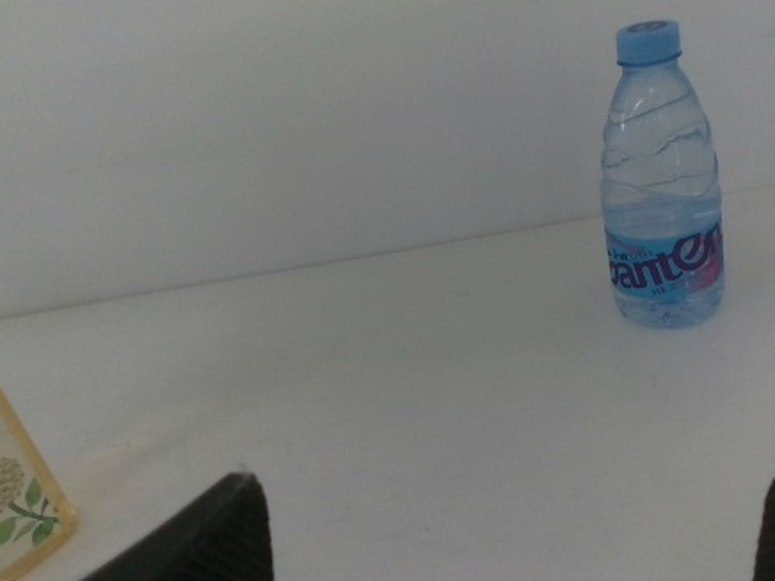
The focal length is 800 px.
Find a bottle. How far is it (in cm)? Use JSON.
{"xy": [658, 159], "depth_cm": 42.4}
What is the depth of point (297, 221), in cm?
62.5
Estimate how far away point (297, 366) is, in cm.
50.9
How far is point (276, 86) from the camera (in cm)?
57.4
